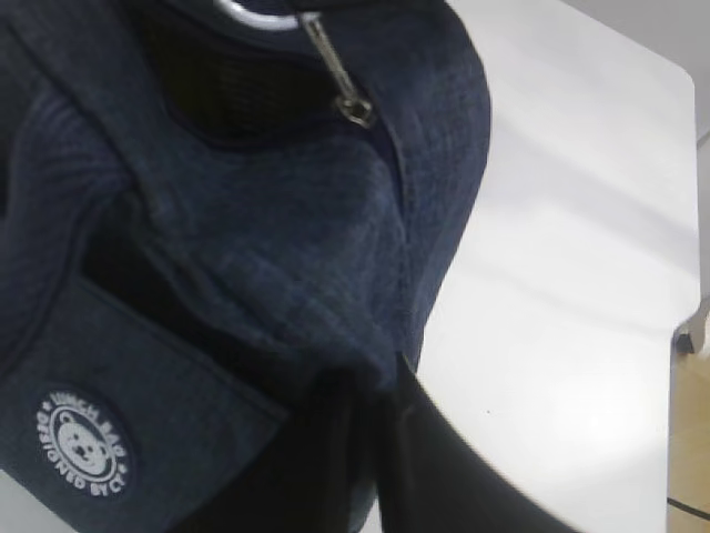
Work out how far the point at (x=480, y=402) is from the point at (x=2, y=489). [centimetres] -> It comes to 21.7 centimetres.
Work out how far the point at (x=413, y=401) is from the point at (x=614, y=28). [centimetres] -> It comes to 71.2 centimetres.
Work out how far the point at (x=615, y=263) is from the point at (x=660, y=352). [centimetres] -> It comes to 6.7 centimetres.
